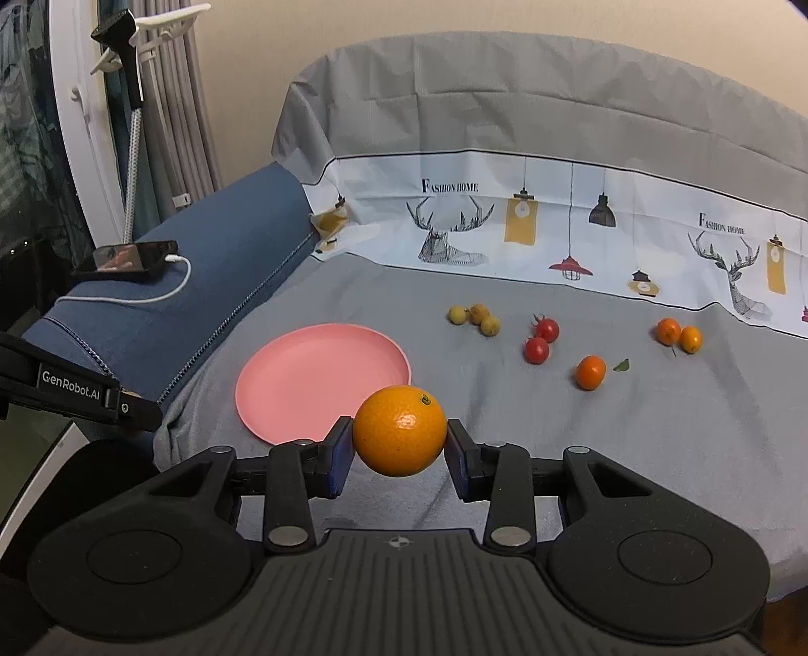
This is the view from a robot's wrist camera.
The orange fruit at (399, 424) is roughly 3.3cm across.
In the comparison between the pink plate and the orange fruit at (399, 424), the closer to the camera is the orange fruit.
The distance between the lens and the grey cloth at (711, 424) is 33.3cm.
